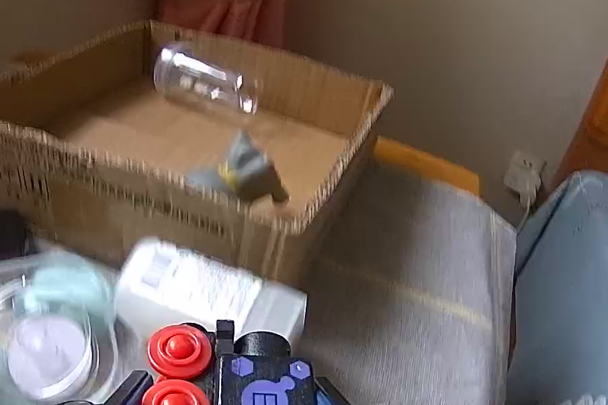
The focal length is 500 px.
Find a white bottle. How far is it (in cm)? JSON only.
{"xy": [167, 283], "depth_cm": 22.1}
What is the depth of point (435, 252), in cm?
35.6
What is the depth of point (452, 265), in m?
0.349
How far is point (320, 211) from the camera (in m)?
0.258
